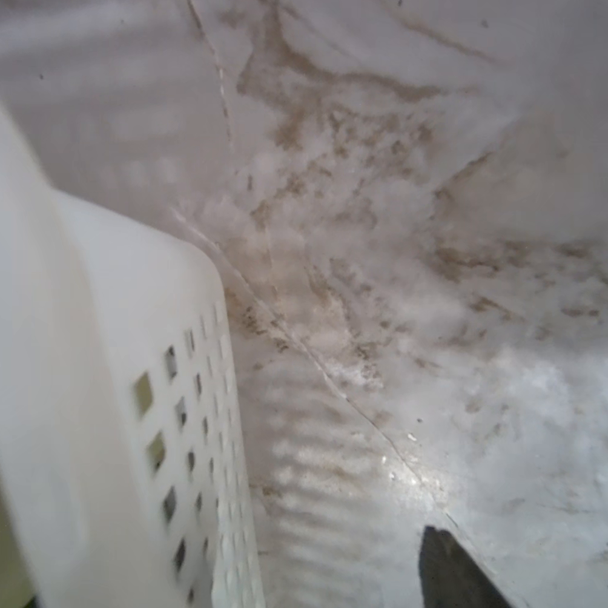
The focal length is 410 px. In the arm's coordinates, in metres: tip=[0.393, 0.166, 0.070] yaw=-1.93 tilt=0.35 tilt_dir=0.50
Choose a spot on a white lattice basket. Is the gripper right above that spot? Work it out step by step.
White lattice basket: at (158, 563)
Spot straight below the gripper: (357, 437)
Error right in the image ≈ -0.015 m
Error up in the image ≈ 0.025 m (measured in the arm's xy plane; from this camera angle, the point appears below the landing spot)
Image right, in the arm's axes = (cos(yaw), sin(yaw)) = (cos(-1.93), sin(-1.93)) = (-0.352, -0.936)
Image up, in the arm's axes = (-sin(yaw), cos(yaw)) = (0.936, -0.352)
Move = error right × image right + error up × image up = -0.015 × (-0.352, -0.936) + 0.025 × (0.936, -0.352) = (0.029, 0.005) m
New position = tip + move = (0.393, 0.166) + (0.029, 0.005) = (0.422, 0.171) m
Length of the move = √(0.029² + 0.005²) = 0.029 m
Lined up (within 0.02 m)? 0.029 ≥ 0.02, so no
